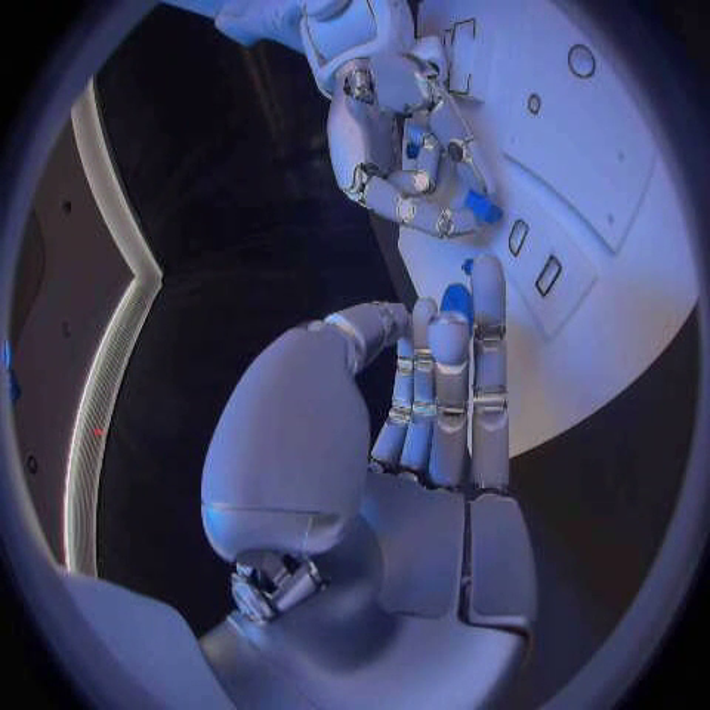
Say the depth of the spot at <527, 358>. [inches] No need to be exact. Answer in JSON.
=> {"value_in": 5}
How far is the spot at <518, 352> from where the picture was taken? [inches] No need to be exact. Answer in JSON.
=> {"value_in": 5}
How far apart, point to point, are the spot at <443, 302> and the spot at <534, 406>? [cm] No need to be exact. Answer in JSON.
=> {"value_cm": 15}
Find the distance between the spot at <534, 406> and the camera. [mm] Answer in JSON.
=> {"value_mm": 124}
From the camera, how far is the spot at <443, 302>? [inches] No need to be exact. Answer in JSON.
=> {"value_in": 9}
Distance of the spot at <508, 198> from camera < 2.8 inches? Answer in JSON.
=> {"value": false}
